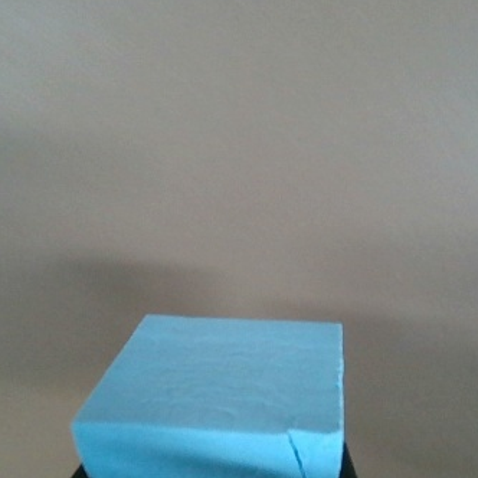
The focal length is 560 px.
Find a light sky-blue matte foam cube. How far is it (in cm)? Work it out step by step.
Pixel: (209, 434)
Edges: (84, 466), (340, 466)
Span in the image = 340 - 84 = 256 px
Physical span ≈ 5.9 cm
Distance from the camera = focal length * physical span / span in the image = 560 * 5.9 / 256 = 12.9 cm
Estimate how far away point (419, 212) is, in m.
0.261
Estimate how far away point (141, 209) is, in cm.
26.2
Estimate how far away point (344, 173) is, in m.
0.258
